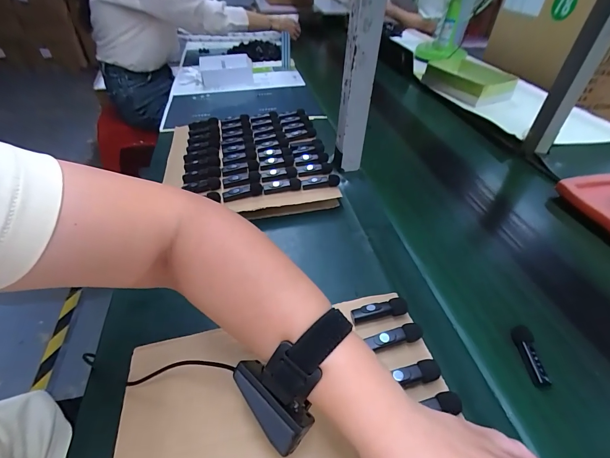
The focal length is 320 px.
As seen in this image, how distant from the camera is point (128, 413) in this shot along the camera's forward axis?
303mm

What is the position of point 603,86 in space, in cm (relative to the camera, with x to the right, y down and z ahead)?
(94.0, -44.7, 93.9)

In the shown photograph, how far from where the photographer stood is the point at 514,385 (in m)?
0.340

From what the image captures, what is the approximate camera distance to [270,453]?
27.3 centimetres

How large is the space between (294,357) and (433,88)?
961mm

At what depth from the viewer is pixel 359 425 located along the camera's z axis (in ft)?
0.647

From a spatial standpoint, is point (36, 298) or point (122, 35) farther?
point (36, 298)

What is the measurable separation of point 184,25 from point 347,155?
91.0 cm

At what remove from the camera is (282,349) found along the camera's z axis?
22.1cm

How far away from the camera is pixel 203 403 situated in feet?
0.997

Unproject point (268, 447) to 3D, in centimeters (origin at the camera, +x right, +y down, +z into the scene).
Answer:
(-3.0, 18.5, 27.6)

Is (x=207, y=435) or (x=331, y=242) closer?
(x=207, y=435)

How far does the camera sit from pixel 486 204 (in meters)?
0.761

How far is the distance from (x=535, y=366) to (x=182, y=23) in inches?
51.84

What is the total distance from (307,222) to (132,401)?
323 millimetres

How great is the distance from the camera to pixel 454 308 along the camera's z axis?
0.407 meters

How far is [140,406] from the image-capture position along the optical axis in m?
0.306

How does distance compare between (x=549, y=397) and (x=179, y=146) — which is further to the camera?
(x=179, y=146)

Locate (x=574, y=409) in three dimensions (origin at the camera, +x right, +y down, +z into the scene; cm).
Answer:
(28.1, 18.7, 32.3)

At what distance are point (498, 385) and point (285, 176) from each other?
417 mm

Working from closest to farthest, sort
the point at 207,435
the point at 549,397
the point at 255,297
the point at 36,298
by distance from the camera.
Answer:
the point at 255,297 → the point at 207,435 → the point at 549,397 → the point at 36,298

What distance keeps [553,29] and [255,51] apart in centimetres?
100.7

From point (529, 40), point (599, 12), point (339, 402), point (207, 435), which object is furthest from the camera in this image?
point (529, 40)
